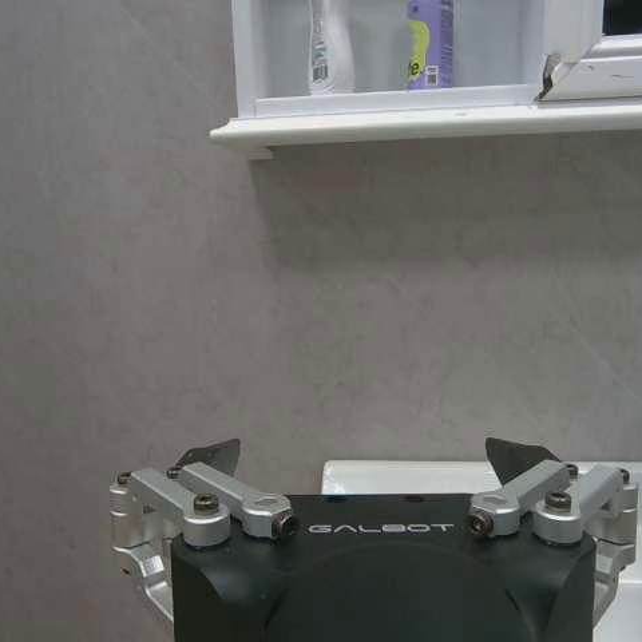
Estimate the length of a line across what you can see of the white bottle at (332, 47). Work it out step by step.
Actual size ≈ 3.8 cm
Edges: (310, 47), (351, 47)
Apparent size = 351 − 310 = 41 px
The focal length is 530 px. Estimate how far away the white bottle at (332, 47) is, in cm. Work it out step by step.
Depth = focal length × actual size ÷ apparent size = 530 × 3.8 ÷ 41 = 49.1 cm
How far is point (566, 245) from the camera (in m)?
0.585
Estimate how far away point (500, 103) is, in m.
0.470
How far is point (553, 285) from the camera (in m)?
0.595
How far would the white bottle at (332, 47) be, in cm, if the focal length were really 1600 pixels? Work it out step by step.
Depth = focal length × actual size ÷ apparent size = 1600 × 3.8 ÷ 41 = 148.3 cm
